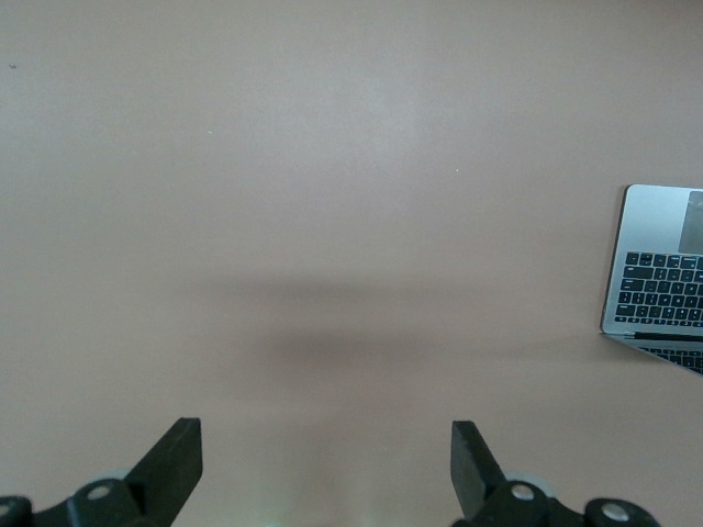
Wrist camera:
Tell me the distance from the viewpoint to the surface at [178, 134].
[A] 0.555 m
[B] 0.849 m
[A]
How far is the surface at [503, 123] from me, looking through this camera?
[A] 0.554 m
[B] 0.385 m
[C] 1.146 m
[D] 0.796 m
[A]
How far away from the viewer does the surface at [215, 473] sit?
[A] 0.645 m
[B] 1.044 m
[A]
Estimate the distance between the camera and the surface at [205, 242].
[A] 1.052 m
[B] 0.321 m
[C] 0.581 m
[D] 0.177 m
[C]
